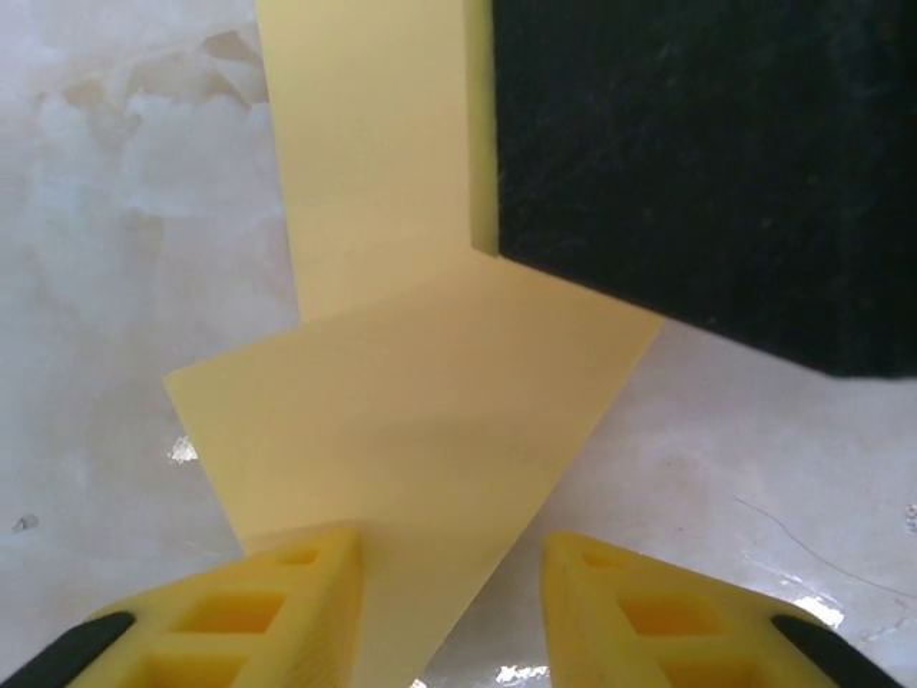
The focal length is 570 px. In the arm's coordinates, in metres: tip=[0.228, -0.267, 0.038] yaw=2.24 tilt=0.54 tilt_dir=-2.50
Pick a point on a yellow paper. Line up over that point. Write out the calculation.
Yellow paper: at (460, 436)
Going straight down, the gripper lands at: (451, 516)
Error right in the image: about 0.002 m
Error up in the image: about 0.019 m
Image right, in the arm's axes = (cos(yaw), sin(yaw)) = (cos(2.24), sin(2.24)) = (-0.620, 0.784)
Image up, in the arm's axes = (-sin(yaw), cos(yaw)) = (-0.784, -0.620)
Move = error right * image right + error up * image up = 0.002 * (-0.620, 0.784) + 0.019 * (-0.784, -0.620) = (-0.016, -0.010) m
Target = tip + move = (0.228, -0.267) + (-0.016, -0.010) = (0.212, -0.277) m
Length of the move = sqrt((-0.016)^2 + (-0.010)^2) = 0.019 m
Lined up already (within 0.02 m)? 0.019 < 0.02, so yes
